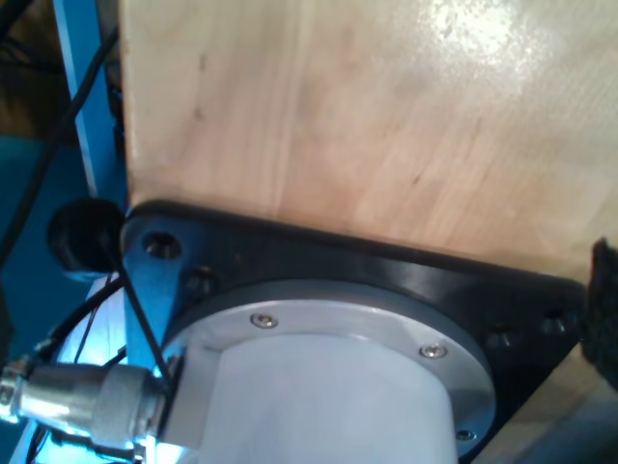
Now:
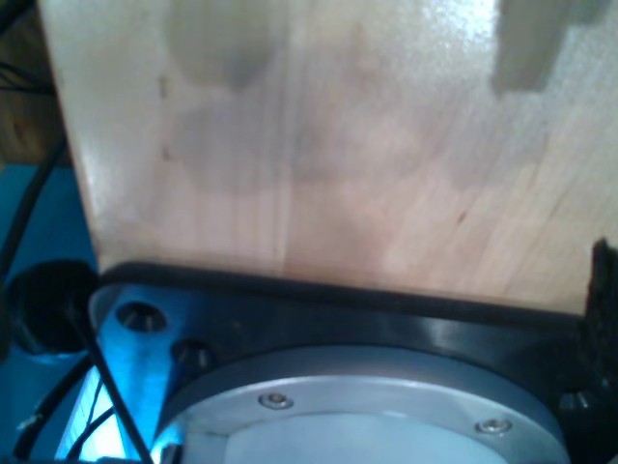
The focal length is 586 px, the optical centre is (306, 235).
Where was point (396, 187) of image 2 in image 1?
[369, 152]
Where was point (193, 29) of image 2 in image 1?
[229, 21]
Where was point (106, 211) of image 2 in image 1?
[144, 155]
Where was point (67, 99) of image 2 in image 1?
[128, 65]
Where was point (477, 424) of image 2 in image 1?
[421, 349]
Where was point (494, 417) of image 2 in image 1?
[434, 343]
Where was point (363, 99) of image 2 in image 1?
[348, 82]
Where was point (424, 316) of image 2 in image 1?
[385, 258]
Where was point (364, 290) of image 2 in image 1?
[339, 235]
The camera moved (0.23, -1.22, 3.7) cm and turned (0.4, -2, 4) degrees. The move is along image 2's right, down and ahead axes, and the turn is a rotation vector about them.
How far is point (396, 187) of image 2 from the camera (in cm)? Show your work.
Match in image 1: (369, 152)
Lens distortion: small
Without the rotation = (369, 152) rotated by (-0.4, 2, -4) degrees = (384, 151)
Shift in y = 151 − 187 = -36 px
Pixels from centre = 151 − 235 = -84 px
Depth = (focal length × move down − pixels from centre × move ahead) / shift = (586 × (-1.22) − (-84) × 3.7) / (-36) = (-714.92 − (-310.8)) / (-36) = -404.12 / (-36) = 11.2 cm
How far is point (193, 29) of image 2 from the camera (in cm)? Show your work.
Match in image 1: (229, 21)
Lens distortion: small
Without the rotation = (229, 21) rotated by (-0.4, 2, -4) degrees = (235, 32)
Shift in x = 235 − 193 = 42 px
Pixels from centre = 235 − 306 = -71 px
Depth = (focal length × move right − pixels from centre × move ahead) / shift = (586 × 0.23 − (-71) × 3.7) / 42 = (134.78 − (-262.7)) / 42 = 397.48 / 42 = 9.5 cm
